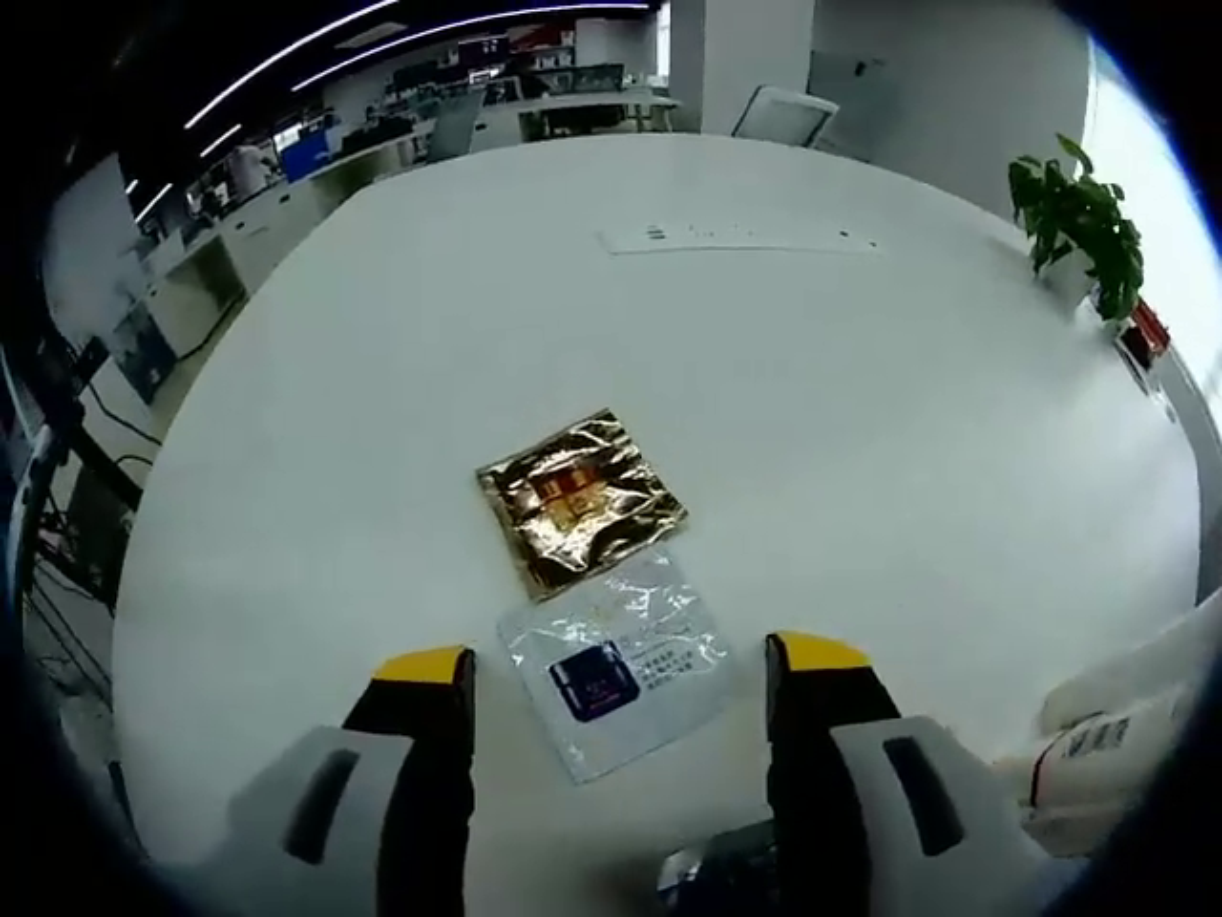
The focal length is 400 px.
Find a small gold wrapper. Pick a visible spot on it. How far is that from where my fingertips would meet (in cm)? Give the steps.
Where the fingertips would meet: pixel (612, 612), depth ~ 12.4 cm
Small gold wrapper: pixel (579, 501), depth ~ 15.5 cm
Ahead = object depth - fingertip depth = 15.5 - 12.4 = 3.1 cm
Right of the fingertips ~ -1.3 cm
Down from the fingertips ~ -3.3 cm
Straight-line distance = sqrt(ahead**2 + right**2 + down**2) = sqrt(3.1**2 + (-1.3)**2 + (-3.3)**2) = 4.7 cm
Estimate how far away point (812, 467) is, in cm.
16.2
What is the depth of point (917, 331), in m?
0.225
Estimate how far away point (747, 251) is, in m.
0.277
